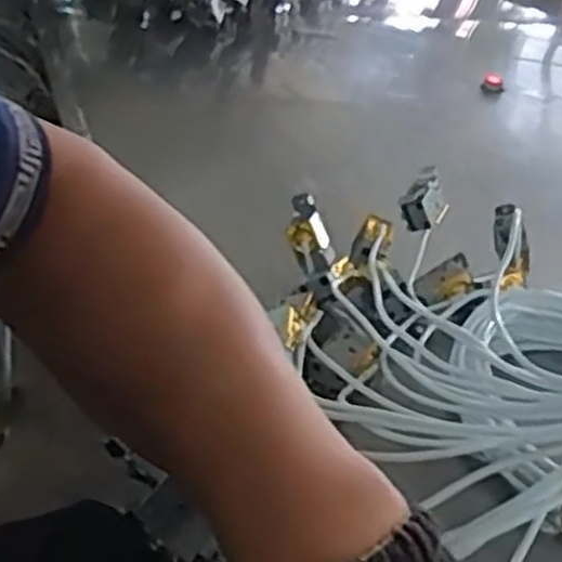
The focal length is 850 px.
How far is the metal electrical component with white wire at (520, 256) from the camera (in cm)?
68.9
